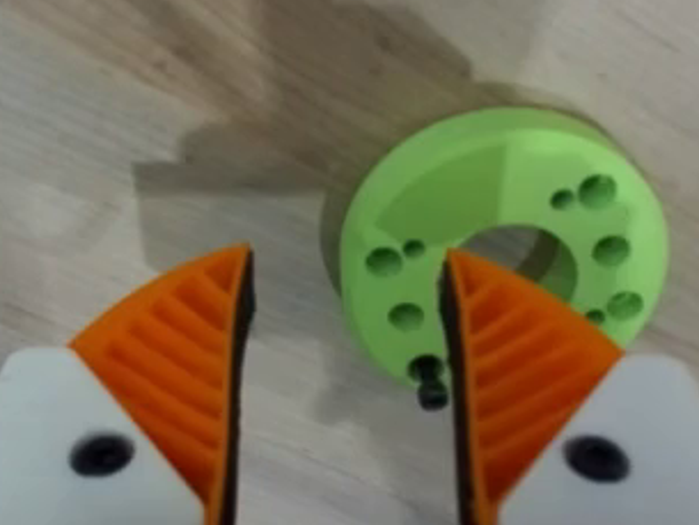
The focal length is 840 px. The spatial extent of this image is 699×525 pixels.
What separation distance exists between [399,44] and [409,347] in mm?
83

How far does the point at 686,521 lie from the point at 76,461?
94 mm

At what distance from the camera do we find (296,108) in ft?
0.711

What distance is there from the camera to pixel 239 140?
0.220 meters

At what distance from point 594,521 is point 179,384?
7.9cm

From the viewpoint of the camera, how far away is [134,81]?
0.209 m

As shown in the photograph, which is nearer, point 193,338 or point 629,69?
point 193,338

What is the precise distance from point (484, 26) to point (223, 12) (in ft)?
0.213

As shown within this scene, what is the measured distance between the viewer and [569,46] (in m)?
0.213

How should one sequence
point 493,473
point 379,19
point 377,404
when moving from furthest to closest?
point 377,404 → point 379,19 → point 493,473

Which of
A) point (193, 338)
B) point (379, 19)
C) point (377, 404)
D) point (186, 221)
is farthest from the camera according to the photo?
point (377, 404)

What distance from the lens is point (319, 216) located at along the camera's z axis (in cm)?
23.4

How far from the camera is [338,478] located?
0.290m

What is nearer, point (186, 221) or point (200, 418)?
point (200, 418)

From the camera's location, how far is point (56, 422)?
5.75 inches

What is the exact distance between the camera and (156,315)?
0.171 meters

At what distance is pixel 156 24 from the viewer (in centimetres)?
20.2

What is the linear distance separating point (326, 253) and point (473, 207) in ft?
0.160

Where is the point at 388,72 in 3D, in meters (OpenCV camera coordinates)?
(0.010, -0.049, 0.213)

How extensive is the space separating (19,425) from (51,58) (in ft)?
0.331

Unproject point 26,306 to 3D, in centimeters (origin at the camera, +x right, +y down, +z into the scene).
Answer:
(-9.5, 1.3, 24.3)

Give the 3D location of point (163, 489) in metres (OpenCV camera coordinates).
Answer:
(-0.029, 0.036, 0.133)
